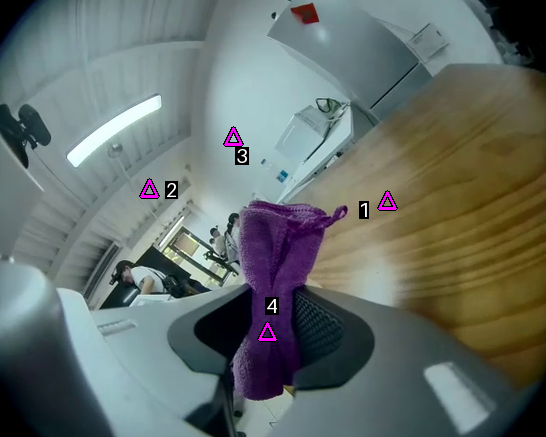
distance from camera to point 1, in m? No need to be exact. 0.17 meters
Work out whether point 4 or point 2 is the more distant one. point 2
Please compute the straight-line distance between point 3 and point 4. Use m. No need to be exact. 2.59 meters
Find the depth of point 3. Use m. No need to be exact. 2.12 meters
